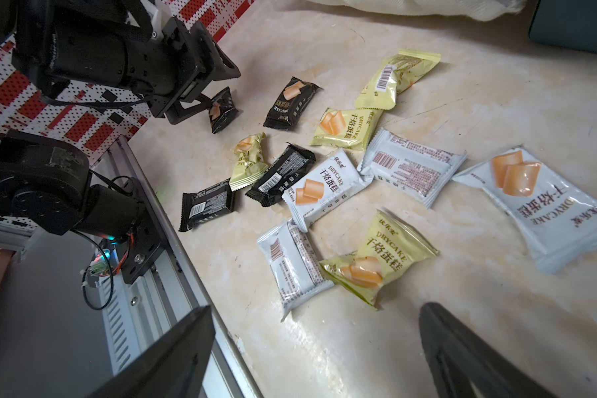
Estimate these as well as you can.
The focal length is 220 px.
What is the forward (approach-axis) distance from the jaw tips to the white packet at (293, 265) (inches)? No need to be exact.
4 in
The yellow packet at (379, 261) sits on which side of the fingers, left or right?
Right
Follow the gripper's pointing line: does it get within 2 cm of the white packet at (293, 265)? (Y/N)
N
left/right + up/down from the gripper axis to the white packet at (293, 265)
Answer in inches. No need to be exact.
Left by 1 in / down by 2 in
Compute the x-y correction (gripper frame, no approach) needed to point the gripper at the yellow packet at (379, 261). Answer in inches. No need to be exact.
Right by 2 in / down by 1 in
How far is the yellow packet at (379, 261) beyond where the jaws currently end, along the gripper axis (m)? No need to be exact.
0.06 m
